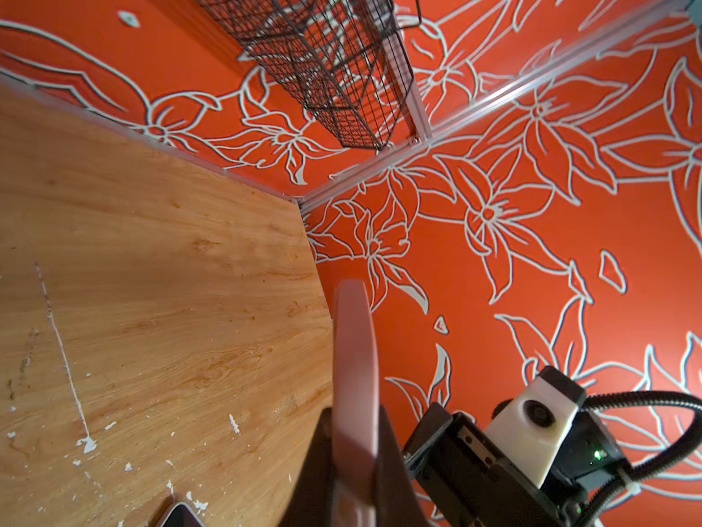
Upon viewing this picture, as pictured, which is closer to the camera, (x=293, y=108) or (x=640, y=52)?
(x=293, y=108)

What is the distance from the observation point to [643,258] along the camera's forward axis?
0.607 m

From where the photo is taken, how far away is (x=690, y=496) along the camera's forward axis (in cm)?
57.6

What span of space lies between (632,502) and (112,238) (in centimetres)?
100.3

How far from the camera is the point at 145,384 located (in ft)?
1.114

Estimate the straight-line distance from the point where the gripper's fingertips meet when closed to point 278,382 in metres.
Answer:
0.479

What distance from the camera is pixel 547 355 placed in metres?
0.668

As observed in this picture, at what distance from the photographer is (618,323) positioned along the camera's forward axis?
2.035 ft

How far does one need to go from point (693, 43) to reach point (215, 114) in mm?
938

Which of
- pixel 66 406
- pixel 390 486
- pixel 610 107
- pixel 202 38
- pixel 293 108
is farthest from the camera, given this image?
pixel 610 107

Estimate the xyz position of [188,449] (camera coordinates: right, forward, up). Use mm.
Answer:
(-195, 358, -208)

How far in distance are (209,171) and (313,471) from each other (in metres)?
0.589

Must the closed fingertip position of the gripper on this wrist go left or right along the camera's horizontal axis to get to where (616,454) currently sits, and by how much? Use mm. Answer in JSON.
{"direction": "right", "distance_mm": 234}

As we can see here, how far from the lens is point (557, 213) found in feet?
2.185

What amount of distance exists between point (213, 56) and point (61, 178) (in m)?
0.235

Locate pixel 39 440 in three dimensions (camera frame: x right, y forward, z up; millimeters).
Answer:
(-266, 253, -140)

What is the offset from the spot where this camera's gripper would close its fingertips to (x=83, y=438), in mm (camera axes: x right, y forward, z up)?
(-248, 182, -105)

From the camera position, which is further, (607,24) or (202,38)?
(607,24)

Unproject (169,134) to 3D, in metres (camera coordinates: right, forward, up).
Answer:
(-0.307, 0.489, 0.205)

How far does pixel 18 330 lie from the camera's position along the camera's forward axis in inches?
10.30

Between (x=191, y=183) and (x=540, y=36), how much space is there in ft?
2.357

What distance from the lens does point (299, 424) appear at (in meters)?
0.542

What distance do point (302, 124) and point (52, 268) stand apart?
1.459ft

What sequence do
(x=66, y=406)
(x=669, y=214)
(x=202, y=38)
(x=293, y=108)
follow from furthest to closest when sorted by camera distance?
(x=669, y=214) → (x=293, y=108) → (x=202, y=38) → (x=66, y=406)

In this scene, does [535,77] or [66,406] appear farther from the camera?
[535,77]

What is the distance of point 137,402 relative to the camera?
0.327m

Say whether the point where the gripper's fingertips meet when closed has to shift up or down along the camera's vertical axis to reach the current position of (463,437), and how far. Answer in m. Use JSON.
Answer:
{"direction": "down", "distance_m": 0.097}
